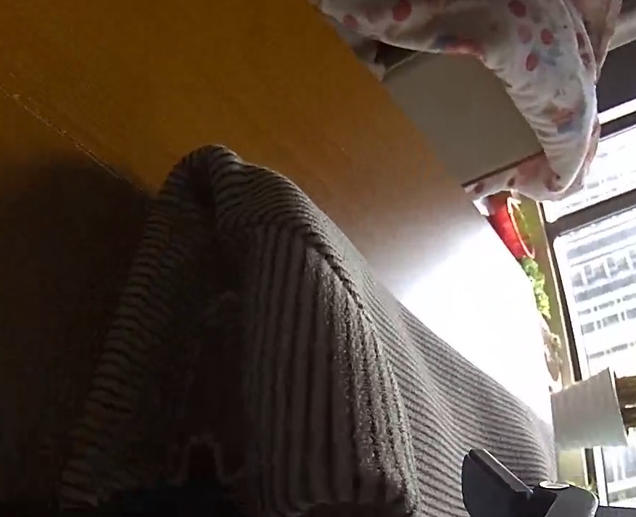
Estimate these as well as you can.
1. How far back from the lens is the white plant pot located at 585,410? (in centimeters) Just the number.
177.2
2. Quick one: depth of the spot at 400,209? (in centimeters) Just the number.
37.4
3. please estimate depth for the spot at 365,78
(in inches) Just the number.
16.3
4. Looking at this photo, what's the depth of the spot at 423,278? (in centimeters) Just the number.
36.1
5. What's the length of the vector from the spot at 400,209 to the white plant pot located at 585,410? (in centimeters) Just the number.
177.2
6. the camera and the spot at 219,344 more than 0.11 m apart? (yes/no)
Yes
